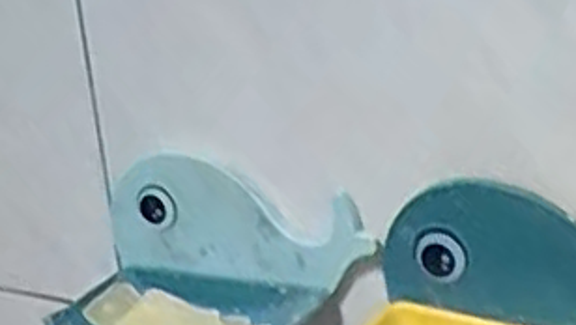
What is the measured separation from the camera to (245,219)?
1.693 feet

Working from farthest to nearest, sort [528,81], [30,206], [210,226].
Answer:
[30,206] → [210,226] → [528,81]

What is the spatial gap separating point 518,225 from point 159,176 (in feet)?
0.63

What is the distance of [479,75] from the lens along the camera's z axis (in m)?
0.45

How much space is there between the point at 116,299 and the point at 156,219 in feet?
0.16

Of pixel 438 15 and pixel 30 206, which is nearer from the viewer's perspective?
pixel 438 15

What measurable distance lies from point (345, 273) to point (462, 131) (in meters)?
0.09

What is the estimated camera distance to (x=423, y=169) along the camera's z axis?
0.47m

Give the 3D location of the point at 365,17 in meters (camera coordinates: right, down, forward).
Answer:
(0.035, -0.066, 0.482)

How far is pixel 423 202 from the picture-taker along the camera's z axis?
465mm

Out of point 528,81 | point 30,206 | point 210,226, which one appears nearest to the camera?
point 528,81

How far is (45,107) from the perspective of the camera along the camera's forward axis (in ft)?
2.79

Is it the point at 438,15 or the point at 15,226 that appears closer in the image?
the point at 438,15

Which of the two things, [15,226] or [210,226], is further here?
[15,226]

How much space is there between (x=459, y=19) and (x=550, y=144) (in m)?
0.07

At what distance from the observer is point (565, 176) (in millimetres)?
429

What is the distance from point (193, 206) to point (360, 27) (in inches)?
4.98

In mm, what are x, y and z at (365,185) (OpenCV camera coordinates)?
(36, 11, 497)

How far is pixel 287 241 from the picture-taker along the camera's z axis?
499 millimetres

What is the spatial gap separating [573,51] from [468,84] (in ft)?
0.17

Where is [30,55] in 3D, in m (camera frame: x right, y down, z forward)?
(-0.190, -0.079, 0.774)

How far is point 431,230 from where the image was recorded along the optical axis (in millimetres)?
463

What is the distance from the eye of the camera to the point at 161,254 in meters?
0.57
